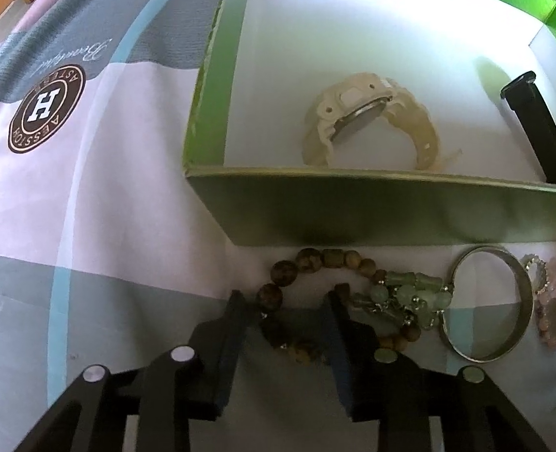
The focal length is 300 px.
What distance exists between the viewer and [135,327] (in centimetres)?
11.9

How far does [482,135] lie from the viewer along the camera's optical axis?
0.144 metres

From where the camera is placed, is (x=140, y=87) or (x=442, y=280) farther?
(x=140, y=87)

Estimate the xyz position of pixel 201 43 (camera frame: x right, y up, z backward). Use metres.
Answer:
(-0.051, 0.119, -0.165)

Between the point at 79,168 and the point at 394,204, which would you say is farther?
the point at 79,168

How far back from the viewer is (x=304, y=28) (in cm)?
16.7

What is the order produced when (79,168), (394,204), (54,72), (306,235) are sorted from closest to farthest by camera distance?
1. (394,204)
2. (306,235)
3. (79,168)
4. (54,72)

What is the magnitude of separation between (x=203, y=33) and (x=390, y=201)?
0.579 feet

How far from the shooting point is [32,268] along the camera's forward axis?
0.415ft

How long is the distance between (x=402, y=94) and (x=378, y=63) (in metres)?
0.058

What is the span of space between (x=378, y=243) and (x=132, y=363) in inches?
4.83

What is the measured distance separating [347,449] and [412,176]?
11.8cm

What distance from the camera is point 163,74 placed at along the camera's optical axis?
0.512 feet

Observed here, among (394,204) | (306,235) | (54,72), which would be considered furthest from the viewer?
(54,72)

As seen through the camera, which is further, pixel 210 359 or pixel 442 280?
pixel 442 280

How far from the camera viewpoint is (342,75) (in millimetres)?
154

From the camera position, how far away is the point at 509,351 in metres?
0.110

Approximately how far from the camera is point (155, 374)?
0.066 m

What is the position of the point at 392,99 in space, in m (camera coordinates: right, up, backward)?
(0.051, 0.057, -0.118)

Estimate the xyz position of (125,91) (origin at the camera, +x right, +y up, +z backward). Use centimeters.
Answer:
(-9.2, 8.1, -15.0)

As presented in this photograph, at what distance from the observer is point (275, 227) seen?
9.8cm

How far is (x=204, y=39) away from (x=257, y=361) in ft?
0.629

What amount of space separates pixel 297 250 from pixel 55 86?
21.8cm
